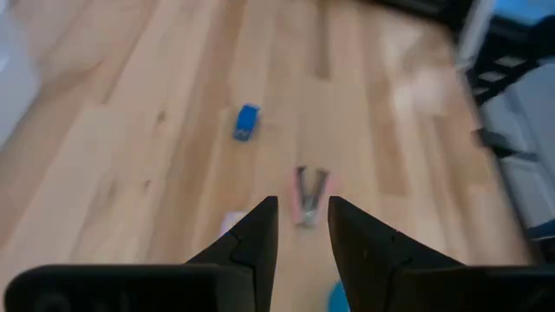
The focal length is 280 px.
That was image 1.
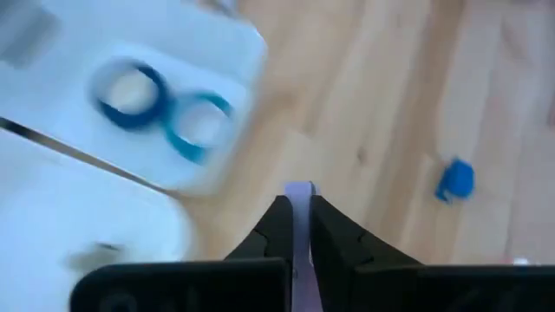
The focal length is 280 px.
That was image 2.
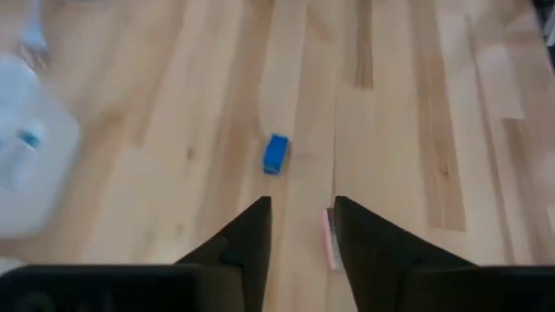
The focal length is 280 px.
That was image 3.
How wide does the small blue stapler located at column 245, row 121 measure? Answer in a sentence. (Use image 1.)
I'd put it at 2.2 cm.
